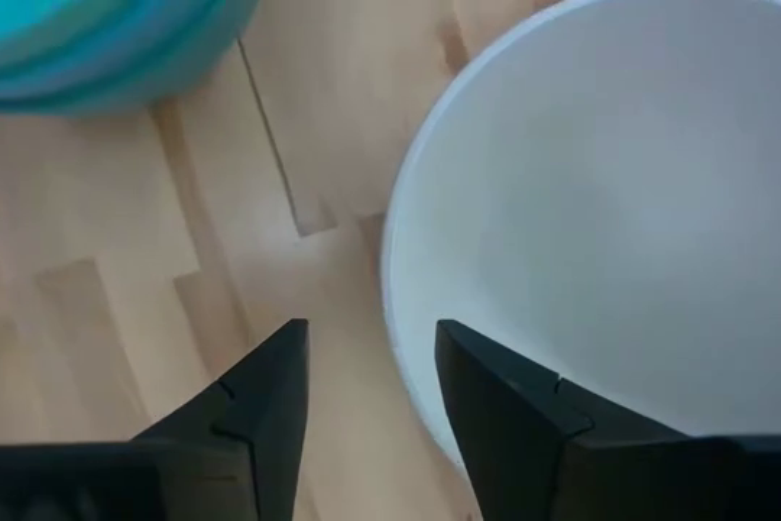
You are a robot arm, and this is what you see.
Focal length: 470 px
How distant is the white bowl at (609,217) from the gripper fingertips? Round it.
0.12 m

